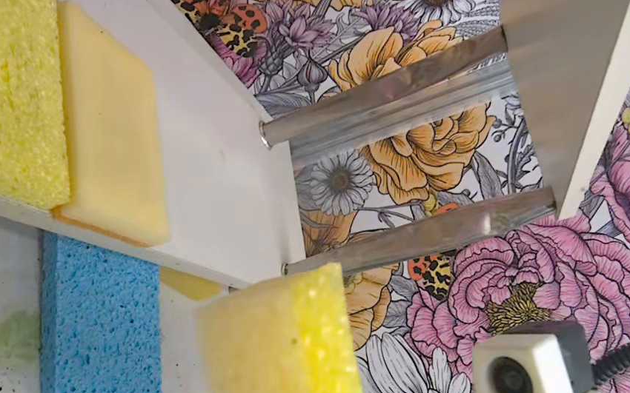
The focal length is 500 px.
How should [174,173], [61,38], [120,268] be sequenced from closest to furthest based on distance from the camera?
1. [61,38]
2. [120,268]
3. [174,173]

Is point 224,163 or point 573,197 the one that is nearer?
point 573,197

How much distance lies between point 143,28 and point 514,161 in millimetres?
624

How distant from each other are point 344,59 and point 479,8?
205 mm

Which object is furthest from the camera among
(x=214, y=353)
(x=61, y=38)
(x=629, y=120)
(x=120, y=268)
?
(x=629, y=120)

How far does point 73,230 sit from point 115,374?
99 mm

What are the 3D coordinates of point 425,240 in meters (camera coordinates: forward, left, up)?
(0.472, -0.106, -0.042)

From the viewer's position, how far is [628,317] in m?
0.682

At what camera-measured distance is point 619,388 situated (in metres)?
0.654

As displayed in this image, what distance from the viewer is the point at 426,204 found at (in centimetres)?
85.7

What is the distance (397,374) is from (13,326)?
0.607 m

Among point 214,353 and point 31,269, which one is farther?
point 31,269

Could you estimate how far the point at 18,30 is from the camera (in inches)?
10.21

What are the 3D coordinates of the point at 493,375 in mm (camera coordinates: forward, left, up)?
(204, -77, -73)

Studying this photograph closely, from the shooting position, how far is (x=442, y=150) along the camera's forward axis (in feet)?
2.886

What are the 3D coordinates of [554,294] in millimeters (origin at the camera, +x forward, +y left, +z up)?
(729, -366, -141)

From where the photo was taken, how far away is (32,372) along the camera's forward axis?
11.45 inches

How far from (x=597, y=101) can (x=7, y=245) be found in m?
0.338

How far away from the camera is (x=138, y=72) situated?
13.31 inches

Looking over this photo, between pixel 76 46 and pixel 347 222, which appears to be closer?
pixel 76 46

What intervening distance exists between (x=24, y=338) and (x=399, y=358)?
0.602 m

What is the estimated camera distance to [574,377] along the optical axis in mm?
191

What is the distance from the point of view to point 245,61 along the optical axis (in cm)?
77.1
